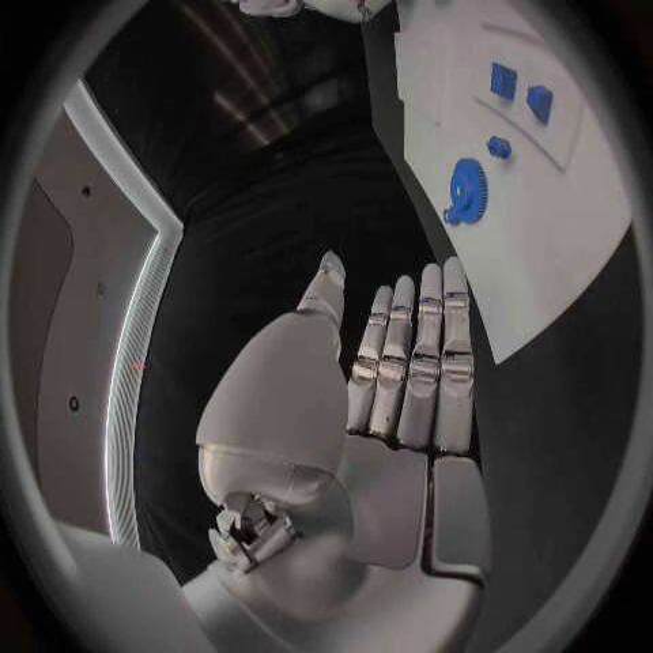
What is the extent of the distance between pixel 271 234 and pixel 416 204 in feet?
2.878

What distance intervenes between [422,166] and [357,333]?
487 millimetres

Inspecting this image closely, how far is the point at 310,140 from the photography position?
1.092 metres

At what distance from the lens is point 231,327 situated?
86.2 cm

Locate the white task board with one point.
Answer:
(544,231)

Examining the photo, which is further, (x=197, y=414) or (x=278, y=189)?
(x=278, y=189)

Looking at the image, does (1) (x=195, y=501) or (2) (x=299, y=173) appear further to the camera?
(2) (x=299, y=173)

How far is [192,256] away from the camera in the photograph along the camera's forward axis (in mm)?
1240

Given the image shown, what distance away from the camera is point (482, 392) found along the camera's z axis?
190 millimetres

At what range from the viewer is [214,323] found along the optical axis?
911 millimetres

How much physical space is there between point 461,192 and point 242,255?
1.121 meters

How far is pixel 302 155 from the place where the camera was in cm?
114.5

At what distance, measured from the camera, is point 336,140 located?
109.7cm

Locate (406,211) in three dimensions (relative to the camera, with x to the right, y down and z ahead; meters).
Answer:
(0.384, -0.464, 0.801)

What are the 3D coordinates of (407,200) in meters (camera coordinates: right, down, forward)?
(0.405, -0.525, 0.813)

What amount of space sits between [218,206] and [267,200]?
0.669m

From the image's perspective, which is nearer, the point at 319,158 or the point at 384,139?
the point at 384,139

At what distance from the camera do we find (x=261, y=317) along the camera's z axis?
823 mm

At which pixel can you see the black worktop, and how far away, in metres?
(286,231), 0.968 metres
